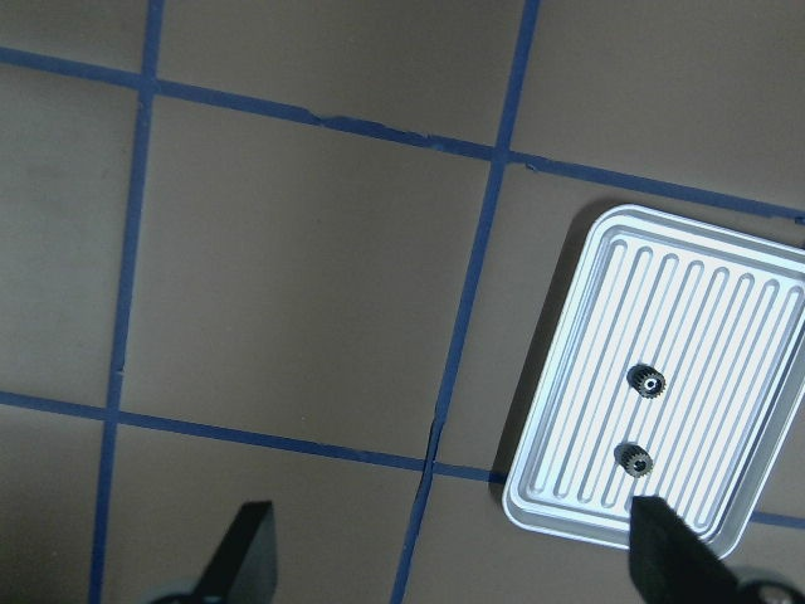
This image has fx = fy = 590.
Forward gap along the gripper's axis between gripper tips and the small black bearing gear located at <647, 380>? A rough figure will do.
roughly 11 inches
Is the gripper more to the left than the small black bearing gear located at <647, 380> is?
yes
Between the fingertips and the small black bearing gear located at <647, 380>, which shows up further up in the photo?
the small black bearing gear located at <647, 380>
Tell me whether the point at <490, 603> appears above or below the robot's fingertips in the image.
below
